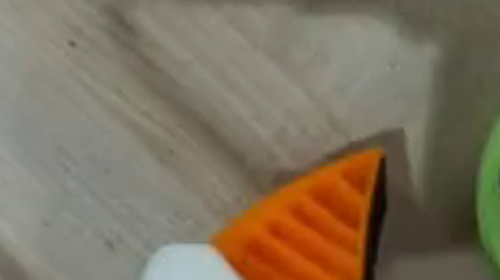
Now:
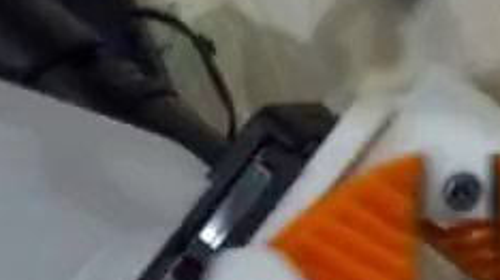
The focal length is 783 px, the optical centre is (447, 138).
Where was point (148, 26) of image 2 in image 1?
out of view
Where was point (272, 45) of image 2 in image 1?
out of view
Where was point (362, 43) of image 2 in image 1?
out of view
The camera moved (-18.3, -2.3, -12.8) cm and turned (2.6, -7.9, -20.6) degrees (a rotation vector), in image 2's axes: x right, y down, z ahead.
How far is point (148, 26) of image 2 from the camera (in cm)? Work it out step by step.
In image 1: out of view, so can't triangulate
Depth ≈ 40.2 cm
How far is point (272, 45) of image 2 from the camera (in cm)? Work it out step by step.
In image 1: out of view, so can't triangulate
Depth ≈ 39.3 cm
